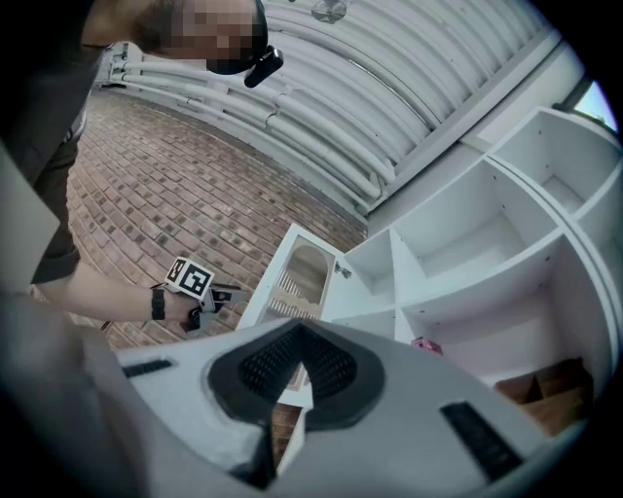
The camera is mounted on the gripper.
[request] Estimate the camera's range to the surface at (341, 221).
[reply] About 108 centimetres.
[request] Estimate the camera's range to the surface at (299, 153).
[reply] About 95 centimetres.
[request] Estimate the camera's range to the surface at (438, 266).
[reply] About 46 centimetres.
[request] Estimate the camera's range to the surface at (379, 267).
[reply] About 68 centimetres.
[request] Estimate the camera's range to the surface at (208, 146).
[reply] About 77 centimetres.
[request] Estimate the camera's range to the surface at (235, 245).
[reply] About 61 centimetres.
